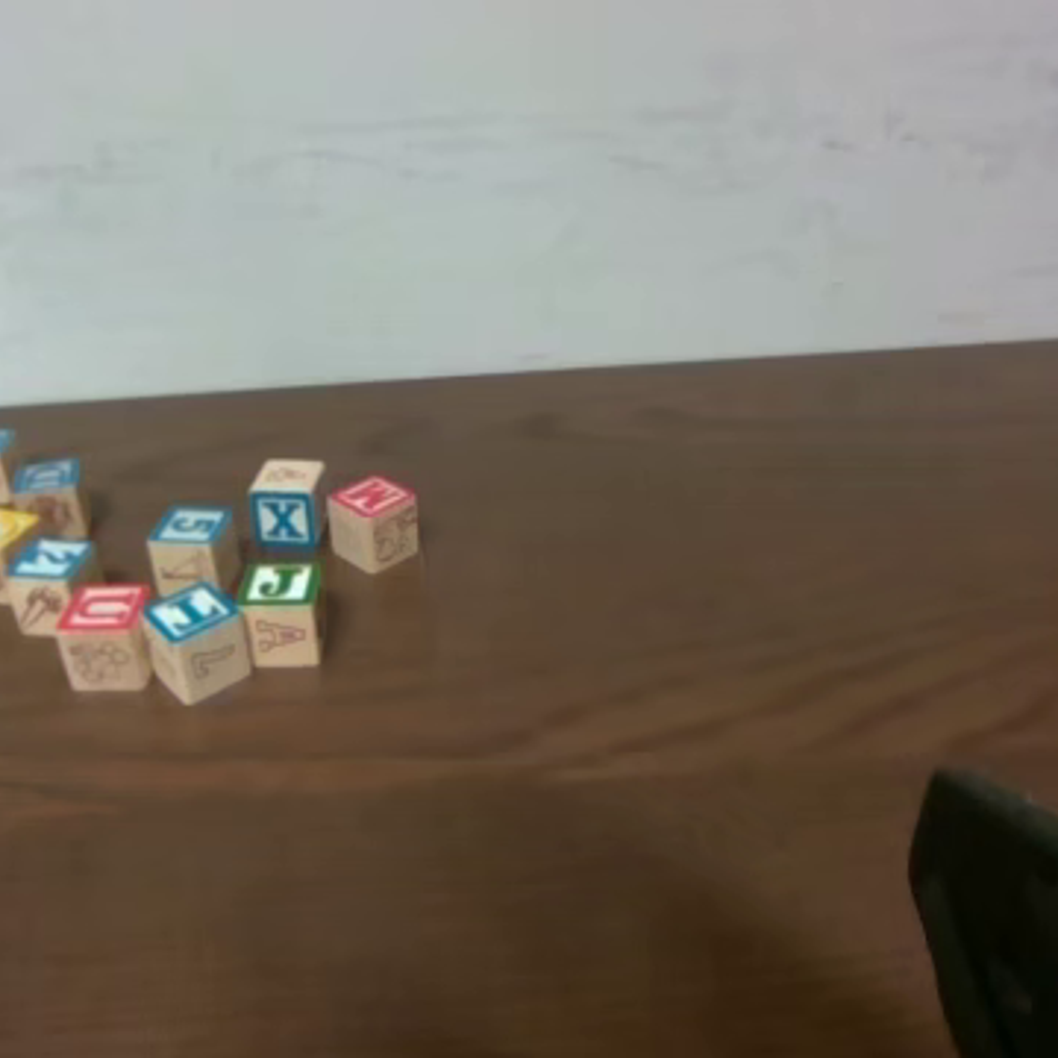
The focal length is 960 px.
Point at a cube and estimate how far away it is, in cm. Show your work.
Position in the image: (98, 630)
Opposite edges: (104, 586), (104, 689)
Size in the image = 689 - 586 = 103 px
True size ≈ 4.0 cm
Depth = focal length * true size / size in the image = 960 * 4.0 / 103 = 37.3 cm
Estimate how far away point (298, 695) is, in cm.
36.6
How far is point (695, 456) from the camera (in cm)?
50.5
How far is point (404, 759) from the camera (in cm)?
33.4
